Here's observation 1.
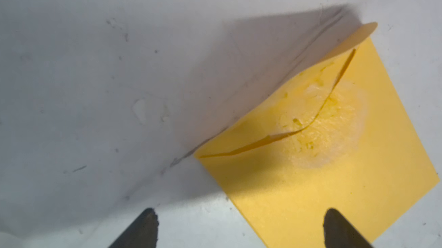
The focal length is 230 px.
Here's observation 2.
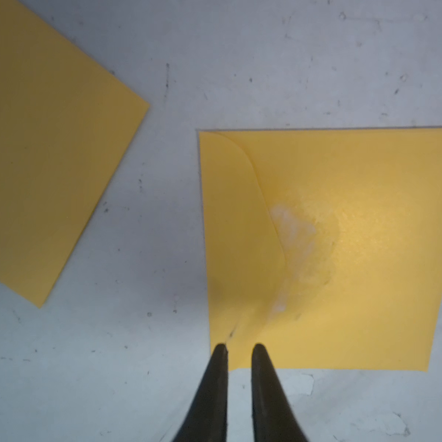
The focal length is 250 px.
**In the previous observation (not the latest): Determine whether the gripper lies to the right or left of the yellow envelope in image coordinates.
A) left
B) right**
A

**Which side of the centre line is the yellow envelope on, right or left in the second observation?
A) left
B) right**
B

